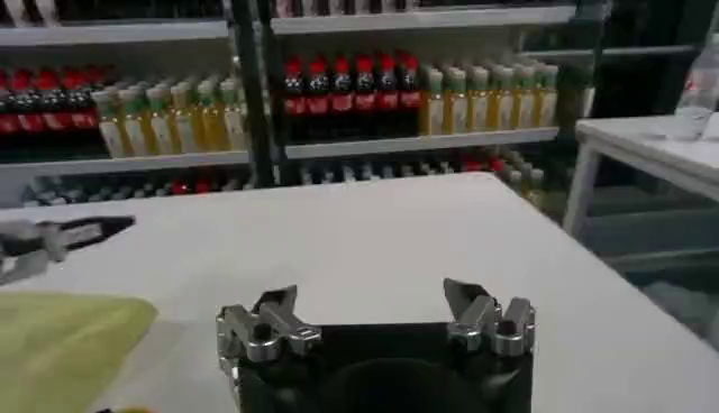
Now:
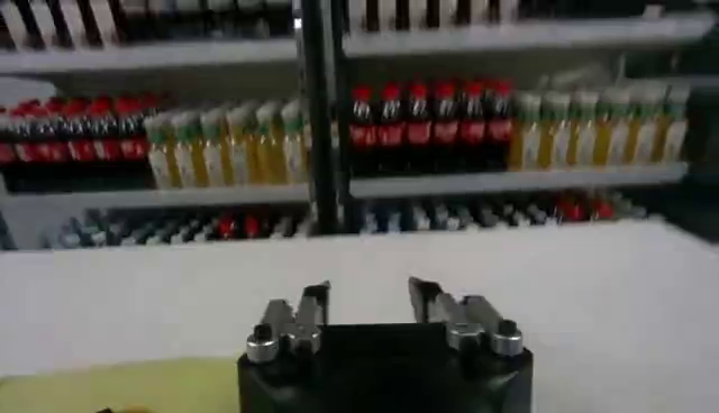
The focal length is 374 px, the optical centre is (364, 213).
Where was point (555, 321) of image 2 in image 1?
[386, 231]
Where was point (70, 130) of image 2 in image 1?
[19, 103]
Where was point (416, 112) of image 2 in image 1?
[339, 84]
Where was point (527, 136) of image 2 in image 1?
[432, 104]
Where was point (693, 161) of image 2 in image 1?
[561, 125]
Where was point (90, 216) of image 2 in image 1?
[45, 183]
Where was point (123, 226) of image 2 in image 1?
[79, 191]
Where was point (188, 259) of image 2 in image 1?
[147, 208]
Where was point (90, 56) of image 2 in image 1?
[31, 33]
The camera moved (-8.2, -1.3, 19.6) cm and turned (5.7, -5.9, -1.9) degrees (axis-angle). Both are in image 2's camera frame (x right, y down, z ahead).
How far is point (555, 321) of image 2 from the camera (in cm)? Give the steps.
Same point in image 1: (386, 231)
Lens distortion: small
Without the rotation = (386, 231) rotated by (-5.7, 5.9, 1.9) degrees = (424, 270)
Disparity in x = 424 - 555 = -131 px
Pixels from centre = 424 - 364 = 60 px
Depth = (focal length * move right - pixels from centre * move ahead) / disparity = (374 * (-8.2) - 60 * 19.6) / (-131) = (-3066.8 - 1176) / (-131) = -4242.8 / (-131) = 32.4 cm
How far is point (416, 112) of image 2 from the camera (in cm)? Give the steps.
Same point in image 1: (339, 84)
Lens distortion: small
Without the rotation = (339, 84) rotated by (-5.7, 5.9, 1.9) degrees = (381, 124)
Disparity in x = 381 - 416 = -35 px
Pixels from centre = 381 - 364 = 17 px
Depth = (focal length * move right - pixels from centre * move ahead) / disparity = (374 * (-8.2) - 17 * 19.6) / (-35) = (-3066.8 - 333.2) / (-35) = -3400 / (-35) = 97.1 cm
